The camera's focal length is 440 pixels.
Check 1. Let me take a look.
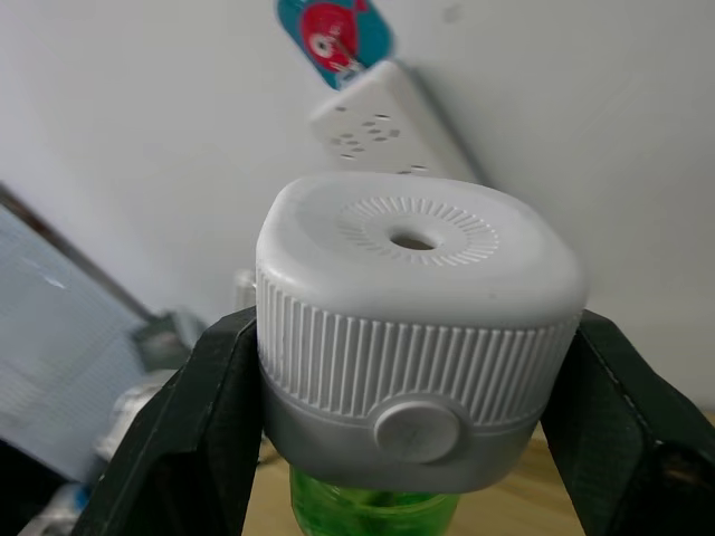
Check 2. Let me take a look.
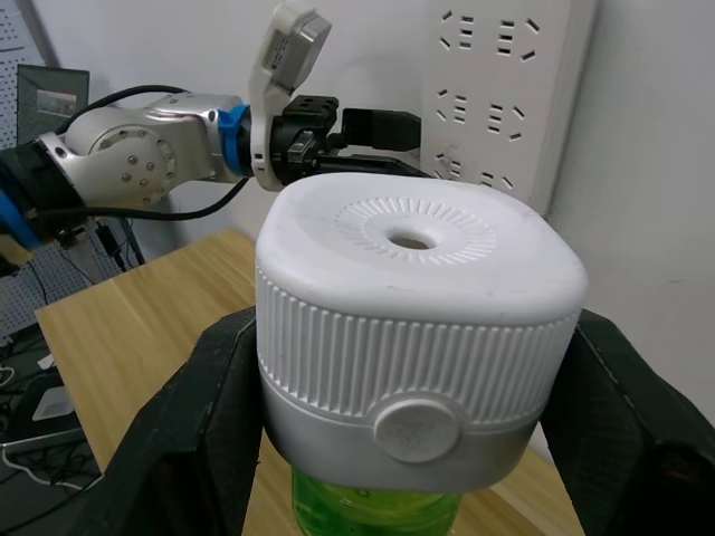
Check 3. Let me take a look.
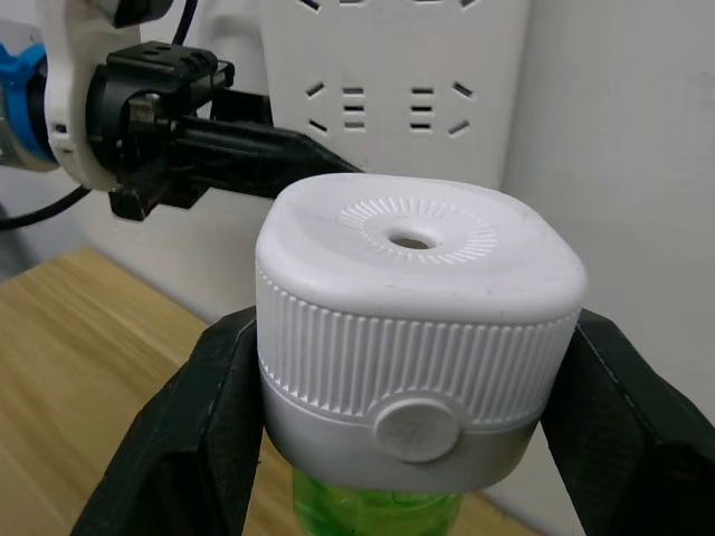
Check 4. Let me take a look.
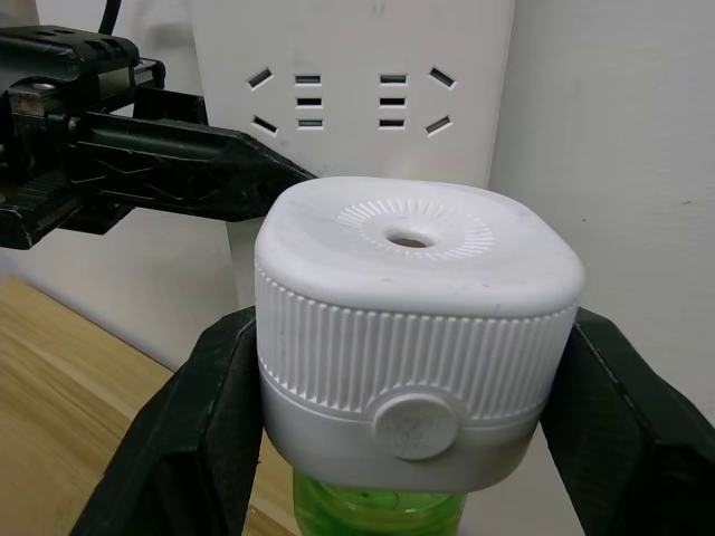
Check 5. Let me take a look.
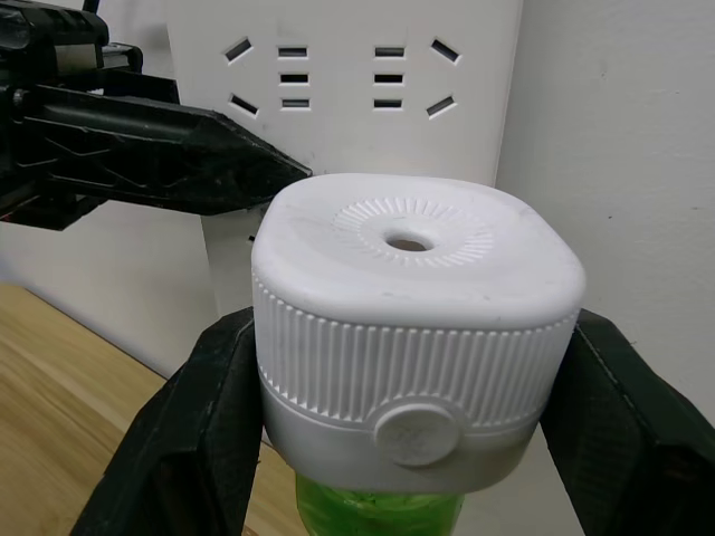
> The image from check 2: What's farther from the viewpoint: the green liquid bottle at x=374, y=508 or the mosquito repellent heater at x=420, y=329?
The green liquid bottle
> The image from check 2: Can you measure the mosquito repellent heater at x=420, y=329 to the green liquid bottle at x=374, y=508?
Around 4.3 cm
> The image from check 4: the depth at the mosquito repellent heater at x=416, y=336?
Around 6.3 cm
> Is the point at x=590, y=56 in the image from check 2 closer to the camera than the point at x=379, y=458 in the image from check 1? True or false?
False
